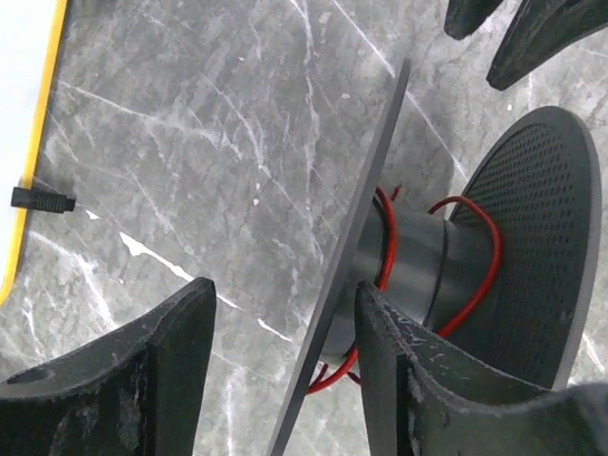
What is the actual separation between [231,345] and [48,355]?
135 millimetres

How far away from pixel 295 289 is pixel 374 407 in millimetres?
228

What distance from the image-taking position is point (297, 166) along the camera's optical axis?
329mm

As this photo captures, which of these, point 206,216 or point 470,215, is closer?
point 470,215

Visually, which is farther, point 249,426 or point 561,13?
point 249,426

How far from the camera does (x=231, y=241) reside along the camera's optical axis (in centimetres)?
33.3

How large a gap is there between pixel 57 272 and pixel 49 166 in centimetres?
7.6

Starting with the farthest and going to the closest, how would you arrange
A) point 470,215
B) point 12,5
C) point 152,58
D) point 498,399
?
point 152,58, point 12,5, point 470,215, point 498,399

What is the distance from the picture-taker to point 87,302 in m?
0.341

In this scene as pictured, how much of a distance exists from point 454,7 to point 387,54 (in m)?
0.145

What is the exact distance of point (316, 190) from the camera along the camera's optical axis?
0.328 metres

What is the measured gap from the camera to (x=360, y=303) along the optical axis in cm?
12.4

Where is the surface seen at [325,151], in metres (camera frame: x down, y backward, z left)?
(-0.052, -0.327, -0.014)

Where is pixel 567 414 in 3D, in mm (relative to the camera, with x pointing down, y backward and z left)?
(14, -35, -20)

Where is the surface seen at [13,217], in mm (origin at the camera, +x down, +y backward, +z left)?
(-7, -314, 191)

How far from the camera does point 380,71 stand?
32.3cm

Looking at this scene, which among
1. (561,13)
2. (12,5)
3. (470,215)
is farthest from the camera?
(12,5)

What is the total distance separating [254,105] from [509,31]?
0.647ft

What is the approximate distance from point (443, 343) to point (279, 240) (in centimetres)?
24.2

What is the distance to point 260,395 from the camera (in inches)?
13.16

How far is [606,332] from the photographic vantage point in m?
0.317

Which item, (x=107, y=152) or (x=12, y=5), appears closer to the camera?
(x=12, y=5)

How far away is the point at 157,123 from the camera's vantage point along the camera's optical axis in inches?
13.17
